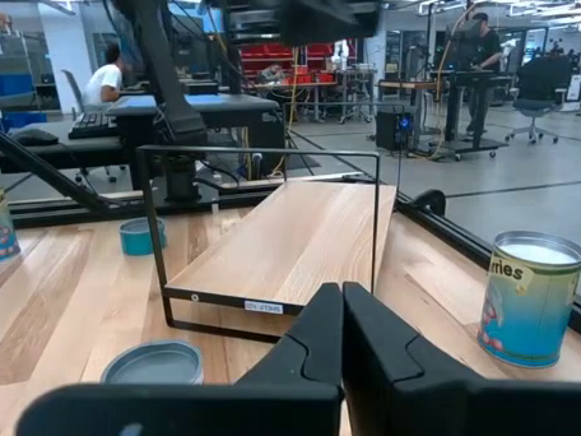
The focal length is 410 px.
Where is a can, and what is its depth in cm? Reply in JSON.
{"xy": [537, 261], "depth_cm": 32.1}
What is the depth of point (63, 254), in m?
0.596
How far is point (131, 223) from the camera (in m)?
0.616
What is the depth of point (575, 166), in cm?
378.7
